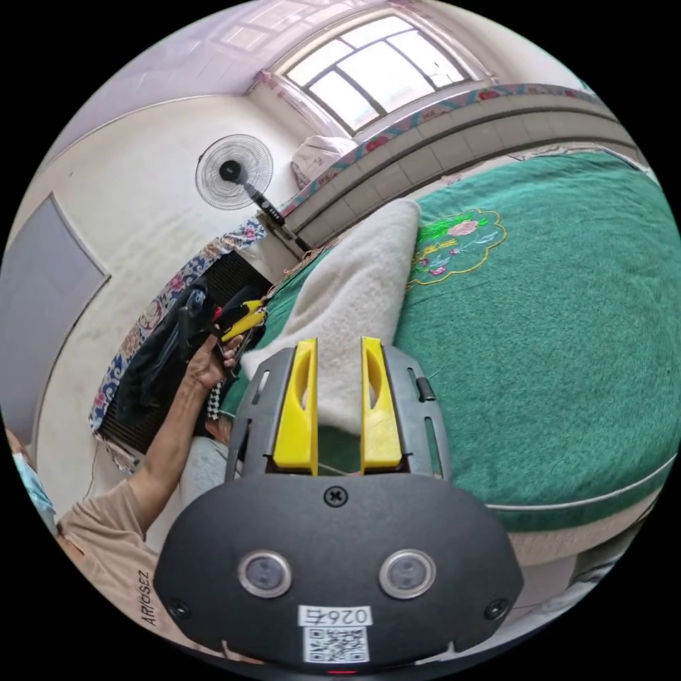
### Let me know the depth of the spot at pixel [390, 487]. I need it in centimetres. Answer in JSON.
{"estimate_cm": 4.6}

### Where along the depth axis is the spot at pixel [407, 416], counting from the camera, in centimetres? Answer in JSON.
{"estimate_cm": 7.2}

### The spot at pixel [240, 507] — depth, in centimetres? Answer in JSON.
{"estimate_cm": 4.0}

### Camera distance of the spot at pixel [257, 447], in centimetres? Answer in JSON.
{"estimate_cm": 6.2}

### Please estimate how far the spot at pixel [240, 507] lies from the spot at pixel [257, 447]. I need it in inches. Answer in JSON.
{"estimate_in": 0.9}

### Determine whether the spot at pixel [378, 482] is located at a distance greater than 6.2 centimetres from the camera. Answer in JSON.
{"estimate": false}

